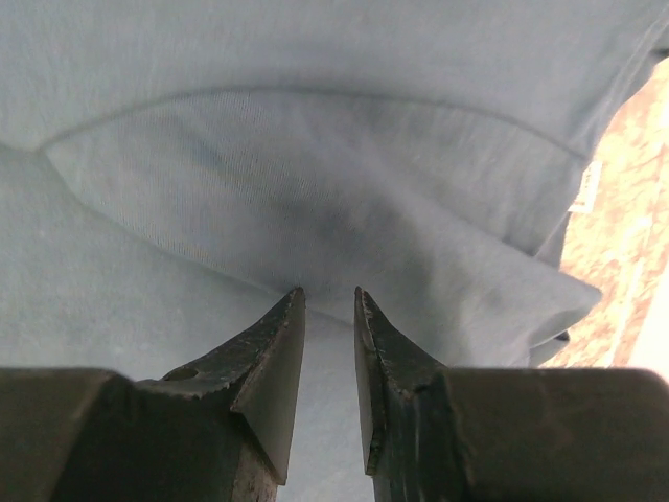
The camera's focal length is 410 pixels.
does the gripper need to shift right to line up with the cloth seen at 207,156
No
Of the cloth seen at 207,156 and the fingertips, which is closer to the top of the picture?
The cloth seen at 207,156
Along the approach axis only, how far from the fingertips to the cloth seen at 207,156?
24 mm
